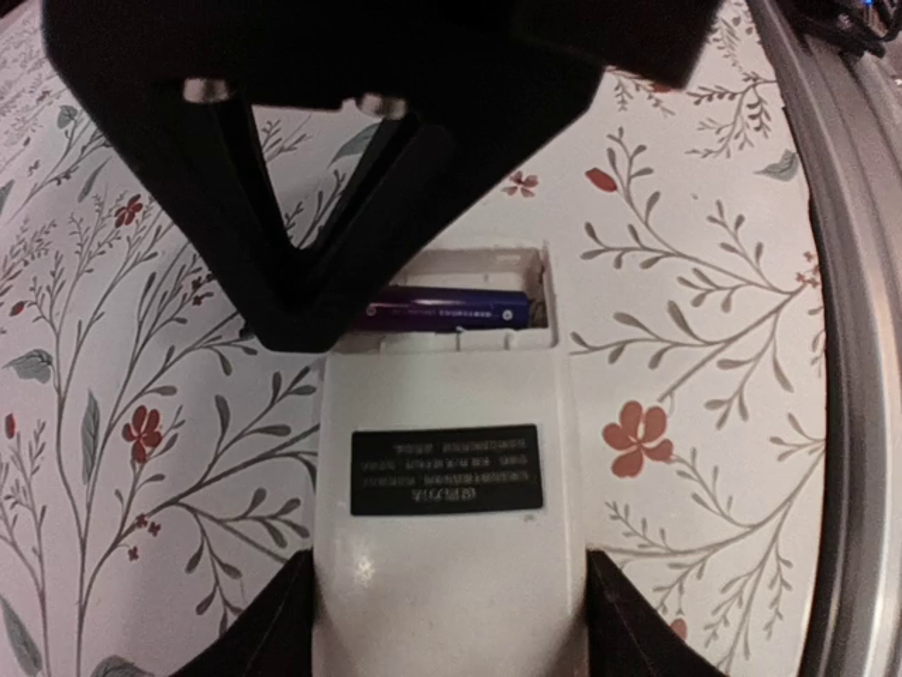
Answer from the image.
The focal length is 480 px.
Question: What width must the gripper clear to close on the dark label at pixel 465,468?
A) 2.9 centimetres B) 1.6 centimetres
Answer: B) 1.6 centimetres

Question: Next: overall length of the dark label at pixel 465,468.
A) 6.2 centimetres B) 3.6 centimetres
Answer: B) 3.6 centimetres

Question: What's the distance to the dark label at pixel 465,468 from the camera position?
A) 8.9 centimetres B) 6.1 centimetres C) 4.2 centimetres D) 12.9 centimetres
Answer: A) 8.9 centimetres

